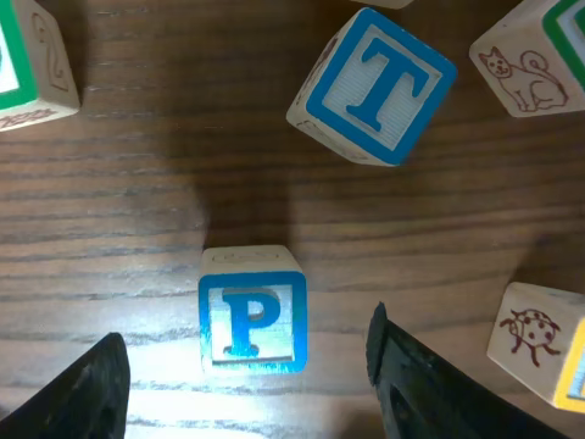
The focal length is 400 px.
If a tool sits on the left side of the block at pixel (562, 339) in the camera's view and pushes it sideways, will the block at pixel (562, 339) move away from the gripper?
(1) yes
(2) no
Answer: (1) yes
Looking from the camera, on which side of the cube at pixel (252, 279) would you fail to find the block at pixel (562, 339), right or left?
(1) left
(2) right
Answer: (1) left
